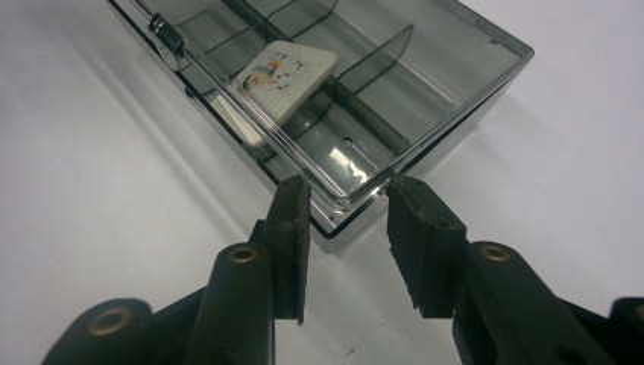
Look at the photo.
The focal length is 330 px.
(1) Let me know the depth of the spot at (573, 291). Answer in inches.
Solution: The depth is 6.0 in.
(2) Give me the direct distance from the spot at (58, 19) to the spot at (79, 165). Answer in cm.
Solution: I get 11.8 cm.
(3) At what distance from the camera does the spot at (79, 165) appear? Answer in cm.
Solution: It's about 17.8 cm away.
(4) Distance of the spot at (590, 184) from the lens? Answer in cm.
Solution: Its depth is about 17.2 cm.
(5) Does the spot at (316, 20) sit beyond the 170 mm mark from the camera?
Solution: yes
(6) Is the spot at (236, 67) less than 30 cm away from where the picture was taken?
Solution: yes
